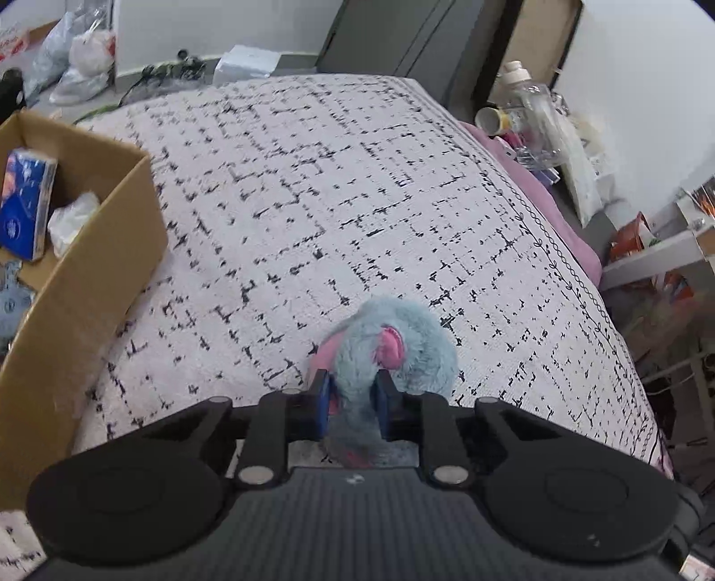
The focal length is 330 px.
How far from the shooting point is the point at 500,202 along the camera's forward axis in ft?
1.249

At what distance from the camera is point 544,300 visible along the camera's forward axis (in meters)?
0.339

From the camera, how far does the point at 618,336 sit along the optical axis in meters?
0.367

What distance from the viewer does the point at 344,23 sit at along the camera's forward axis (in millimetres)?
1082

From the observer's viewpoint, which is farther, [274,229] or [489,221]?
[489,221]

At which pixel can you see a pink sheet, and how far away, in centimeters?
(545, 206), 48.3 centimeters

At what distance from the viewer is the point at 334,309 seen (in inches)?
9.53

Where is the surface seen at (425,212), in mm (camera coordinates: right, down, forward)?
(72, -86, 325)

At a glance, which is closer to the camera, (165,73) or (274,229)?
(274,229)

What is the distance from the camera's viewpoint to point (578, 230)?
1.827ft

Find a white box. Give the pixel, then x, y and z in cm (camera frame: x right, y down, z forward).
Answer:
(248, 63), at (-37.0, -82.6, 91.2)

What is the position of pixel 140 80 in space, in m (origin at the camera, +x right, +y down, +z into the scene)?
(-0.708, -0.720, 0.749)

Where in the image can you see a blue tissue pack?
[25,208]

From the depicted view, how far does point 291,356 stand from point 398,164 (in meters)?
0.244

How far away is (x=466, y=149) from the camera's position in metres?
0.407

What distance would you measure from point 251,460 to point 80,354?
136mm

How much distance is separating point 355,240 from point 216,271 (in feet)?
0.389

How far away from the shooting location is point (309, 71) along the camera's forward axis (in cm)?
127.9

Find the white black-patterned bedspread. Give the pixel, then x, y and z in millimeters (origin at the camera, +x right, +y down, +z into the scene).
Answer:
(335, 201), at (-16, -87, 292)

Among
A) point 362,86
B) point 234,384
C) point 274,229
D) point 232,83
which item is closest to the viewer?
point 234,384

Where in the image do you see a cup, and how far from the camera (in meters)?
(491,120), 0.566 meters

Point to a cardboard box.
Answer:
[90, 277]

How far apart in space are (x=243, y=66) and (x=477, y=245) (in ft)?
3.479
